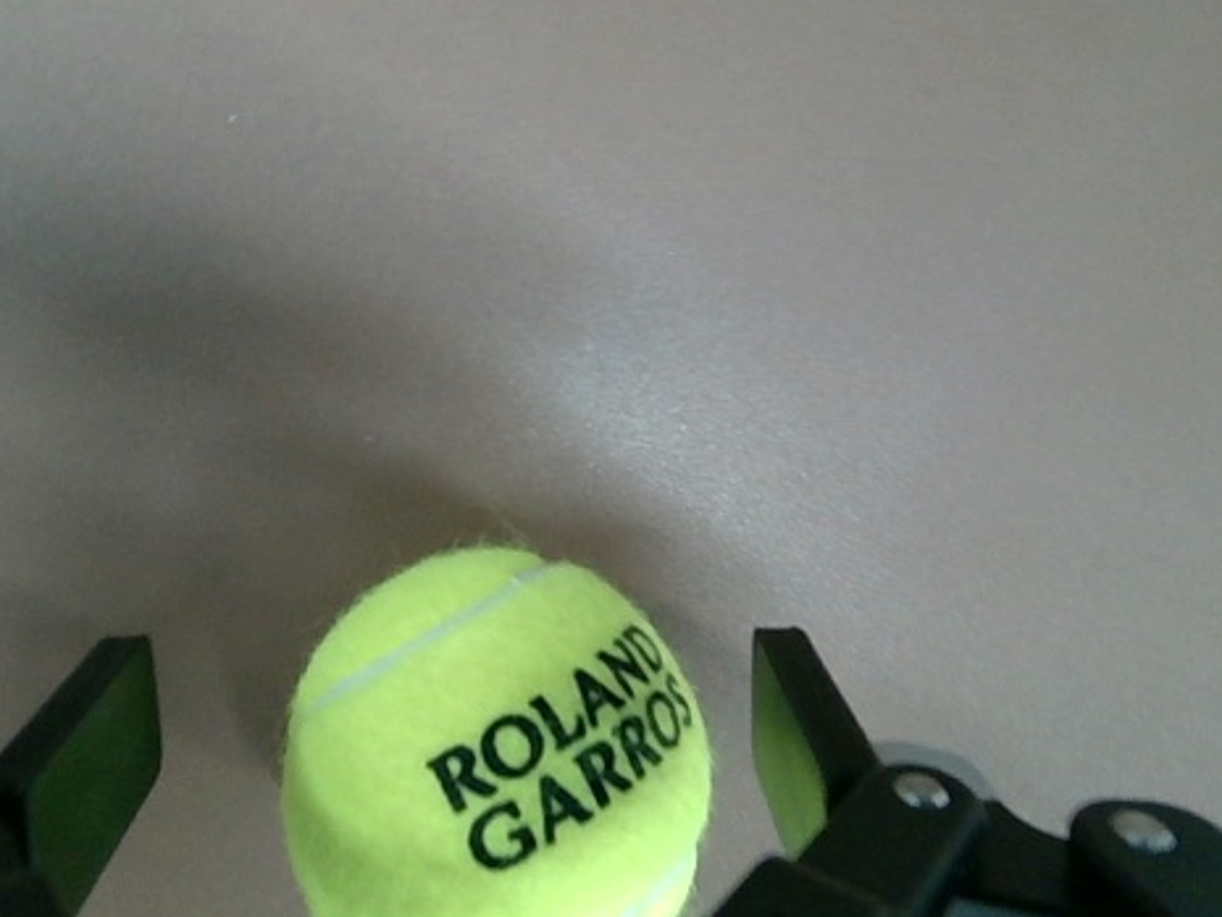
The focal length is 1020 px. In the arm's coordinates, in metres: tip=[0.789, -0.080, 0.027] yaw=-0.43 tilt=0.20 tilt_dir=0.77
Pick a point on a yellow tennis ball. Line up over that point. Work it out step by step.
Yellow tennis ball: at (497, 752)
Where the gripper would land: (456, 679)
Offset right in the image ≈ 0.005 m
Offset up in the image ≈ -0.002 m
Image right, in the arm's axes = (cos(yaw), sin(yaw)) = (cos(-0.43), sin(-0.43)) = (0.909, -0.417)
Image up, in the arm's axes = (-sin(yaw), cos(yaw)) = (0.417, 0.909)
Move = offset right × image right + offset up × image up = 0.005 × (0.909, -0.417) + (-0.002) × (0.417, 0.909) = (0.004, -0.004) m
New position = tip + move = (0.789, -0.080) + (0.004, -0.004) = (0.793, -0.084) m
Distance to move = √(0.004² + (-0.004)²) = 0.006 m
Lined up to begin with (within 0.02 m)? 0.006 < 0.02, so yes
